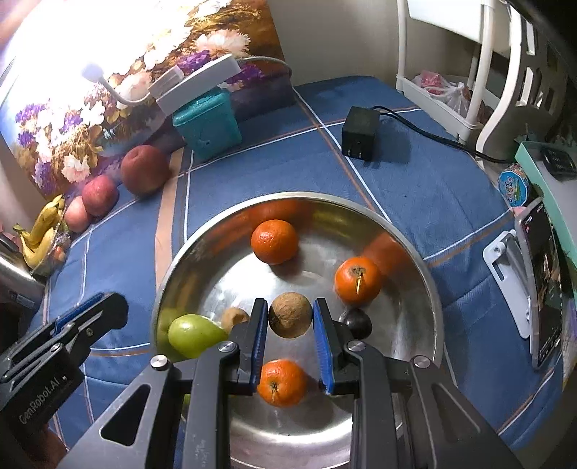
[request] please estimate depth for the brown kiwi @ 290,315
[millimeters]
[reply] 114 millimeters.
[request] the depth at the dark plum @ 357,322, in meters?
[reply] 0.147 meters.
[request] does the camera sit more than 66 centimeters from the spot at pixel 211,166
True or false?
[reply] False.
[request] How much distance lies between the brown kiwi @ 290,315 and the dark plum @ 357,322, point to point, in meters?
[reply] 0.061 meters.
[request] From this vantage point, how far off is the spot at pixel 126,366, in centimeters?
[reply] 17.7 centimeters.
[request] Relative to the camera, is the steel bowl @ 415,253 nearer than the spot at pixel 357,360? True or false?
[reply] False.
